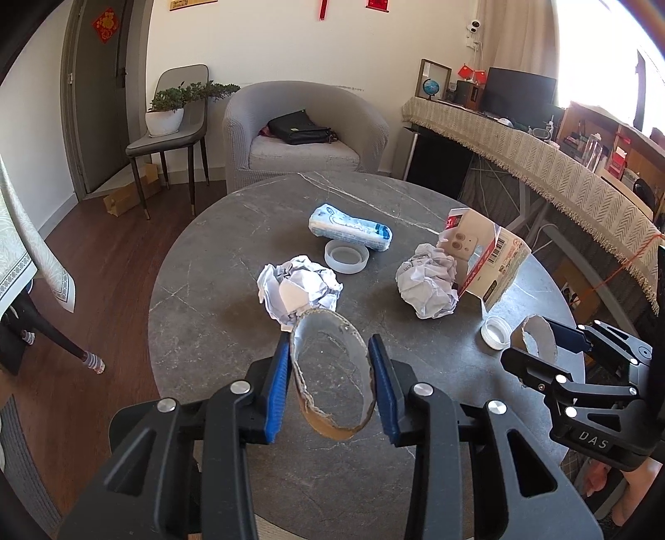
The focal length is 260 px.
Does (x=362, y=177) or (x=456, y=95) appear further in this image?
(x=456, y=95)

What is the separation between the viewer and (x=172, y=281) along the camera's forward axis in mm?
189

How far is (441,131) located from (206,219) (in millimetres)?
1342

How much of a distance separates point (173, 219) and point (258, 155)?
2.019ft

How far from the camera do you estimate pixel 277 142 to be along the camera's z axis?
1.068 m

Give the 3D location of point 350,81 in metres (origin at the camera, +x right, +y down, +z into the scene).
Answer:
(0.128, -1.196, 1.236)

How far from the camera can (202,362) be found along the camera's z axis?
14.4cm

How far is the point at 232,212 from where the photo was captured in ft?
0.910

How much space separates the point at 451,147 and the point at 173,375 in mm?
1725

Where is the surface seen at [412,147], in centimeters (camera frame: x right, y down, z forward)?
(49.7, -77.6, 135.1)

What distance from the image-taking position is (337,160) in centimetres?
100.9

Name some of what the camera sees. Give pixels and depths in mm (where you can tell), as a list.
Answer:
- round grey stone bench (199,299): 181 mm
- torn brown cardboard ring (332,374)

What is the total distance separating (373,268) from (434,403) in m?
0.174

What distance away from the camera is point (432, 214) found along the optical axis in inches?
13.42

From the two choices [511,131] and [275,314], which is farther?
[511,131]

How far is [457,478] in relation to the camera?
0.039m

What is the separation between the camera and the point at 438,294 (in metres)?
0.180

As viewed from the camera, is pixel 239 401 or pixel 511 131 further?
pixel 511 131
